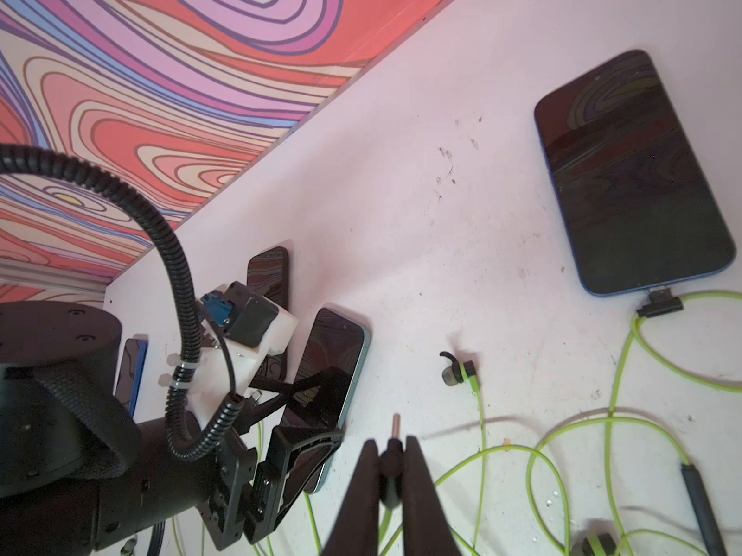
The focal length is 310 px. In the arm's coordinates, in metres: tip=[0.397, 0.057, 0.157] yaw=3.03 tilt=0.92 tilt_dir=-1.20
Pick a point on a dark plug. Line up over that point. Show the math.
Dark plug: pixel (391, 464)
Spot straight below the gripper: (395, 455)
Error right in the picture ≈ 0.008 m
Error up in the picture ≈ 0.001 m
Picture right, in the arm's axes = (cos(yaw), sin(yaw)) = (cos(3.03), sin(3.03)) = (-0.994, 0.111)
Picture up, in the arm's axes = (-sin(yaw), cos(yaw)) = (-0.111, -0.994)
Move = error right * picture right + error up * picture up = 0.008 * (-0.994, 0.111) + 0.001 * (-0.111, -0.994) = (-0.008, 0.000) m
Target = tip + move = (0.397, 0.057) + (-0.008, 0.000) = (0.389, 0.057) m
Length of the move = sqrt((-0.008)^2 + 0.000^2) = 0.008 m
Lined up already (within 0.02 m)? 0.008 < 0.02, so yes
